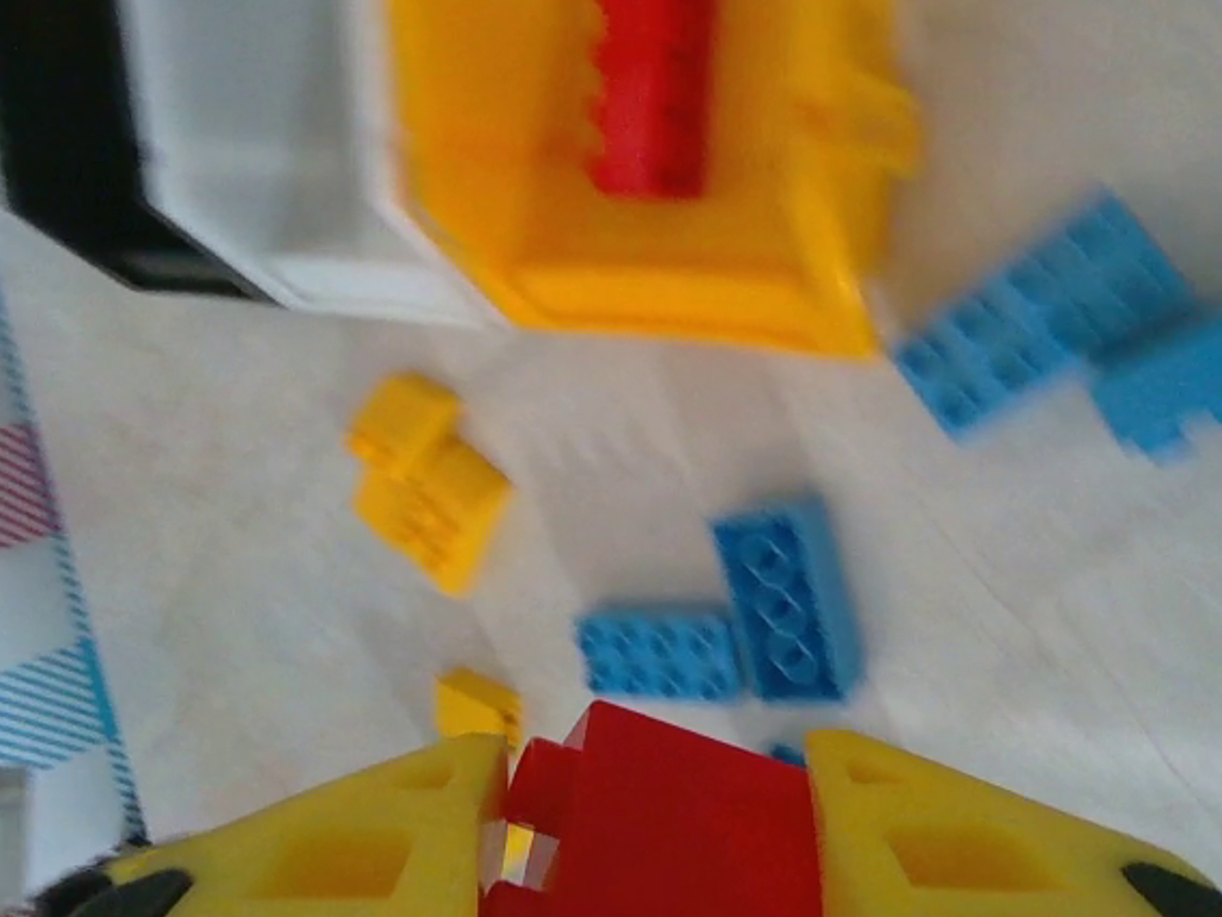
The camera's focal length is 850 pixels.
In the real world, how wide is the studded blue lego located at (1098, 287) (centimeters)? Leave out the unit. 2.9
